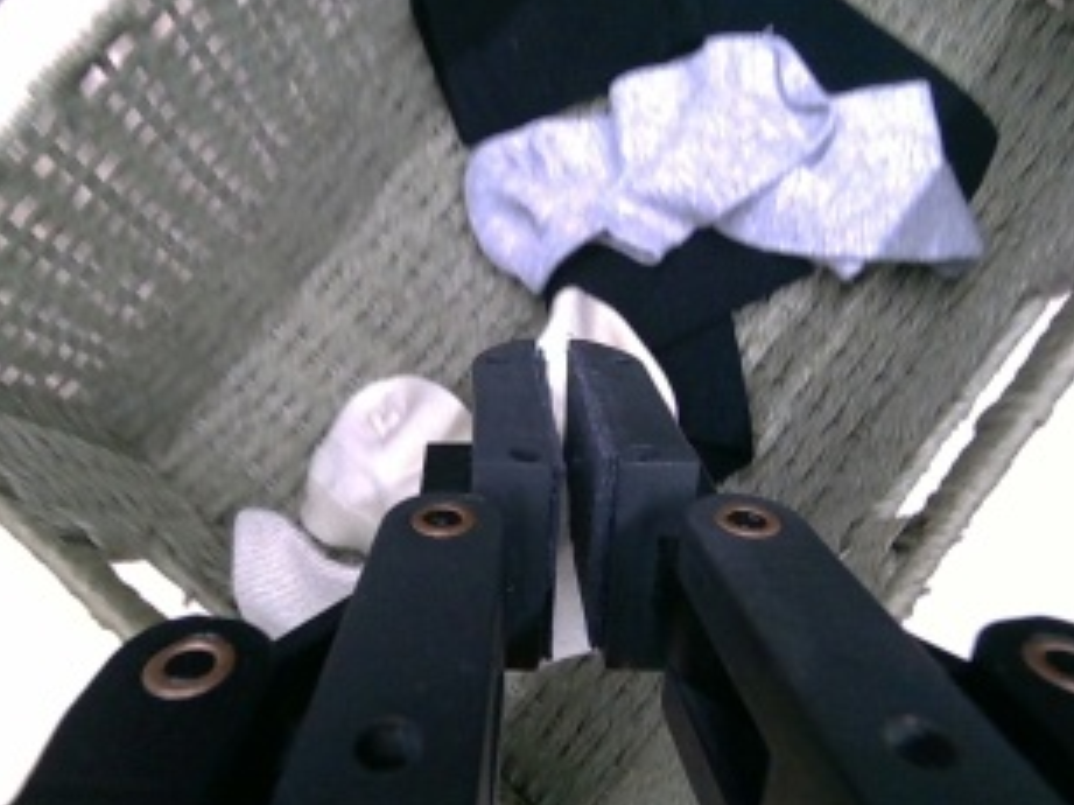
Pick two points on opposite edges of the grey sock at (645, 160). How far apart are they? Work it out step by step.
Actual size ≈ 17.8 cm
Endpoints: (468, 171), (943, 144)
Size in pixels = √((943 − 468)² + (171 − 144)²) = 476 px
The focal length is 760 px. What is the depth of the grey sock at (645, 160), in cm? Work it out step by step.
Depth = focal length × actual size ÷ size in pixels = 760 × 17.8 ÷ 476 = 28.4 cm
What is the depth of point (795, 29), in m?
0.304
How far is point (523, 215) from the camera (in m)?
0.290
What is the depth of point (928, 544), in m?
0.172
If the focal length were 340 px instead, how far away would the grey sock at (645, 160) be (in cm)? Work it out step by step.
Depth = focal length × actual size ÷ size in pixels = 340 × 17.8 ÷ 476 = 12.7 cm
